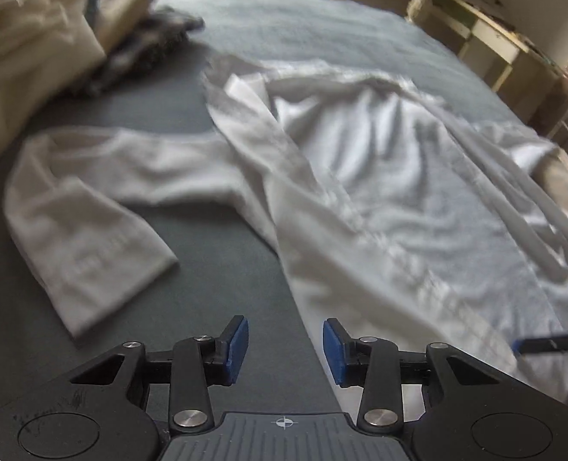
Which object has the greater depth, the spot at column 487, row 394 or the spot at column 181, row 60?
Answer:
spot at column 181, row 60
How far is the spot at column 434, row 371 away from the spot at column 363, row 70? (Unit: centimeters) Just the number.
Answer:
58
please estimate depth for the spot at column 492, row 395
(Unit: centimeters) Just the number.
Answer:
6
